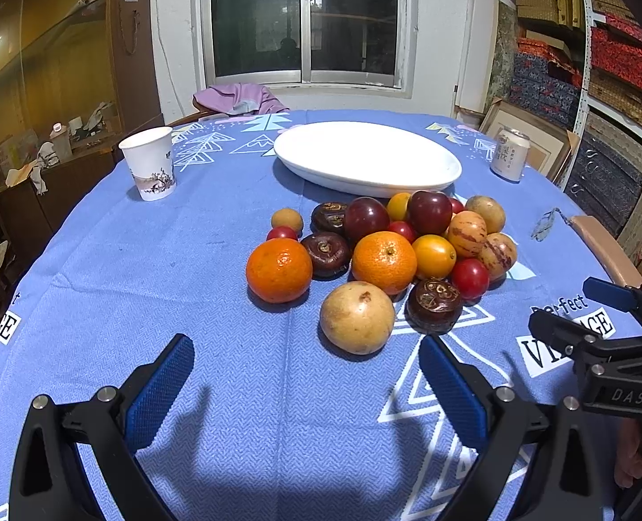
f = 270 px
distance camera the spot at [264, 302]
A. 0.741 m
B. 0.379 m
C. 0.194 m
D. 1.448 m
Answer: C. 0.194 m
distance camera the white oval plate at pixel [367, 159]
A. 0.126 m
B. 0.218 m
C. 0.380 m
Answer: C. 0.380 m
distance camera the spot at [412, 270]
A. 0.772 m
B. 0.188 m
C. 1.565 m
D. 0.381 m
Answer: B. 0.188 m
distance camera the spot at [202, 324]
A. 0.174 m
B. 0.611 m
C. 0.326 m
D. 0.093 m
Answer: A. 0.174 m
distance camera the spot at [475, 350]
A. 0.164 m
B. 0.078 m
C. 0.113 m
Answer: A. 0.164 m
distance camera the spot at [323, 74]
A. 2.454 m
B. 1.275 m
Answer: B. 1.275 m
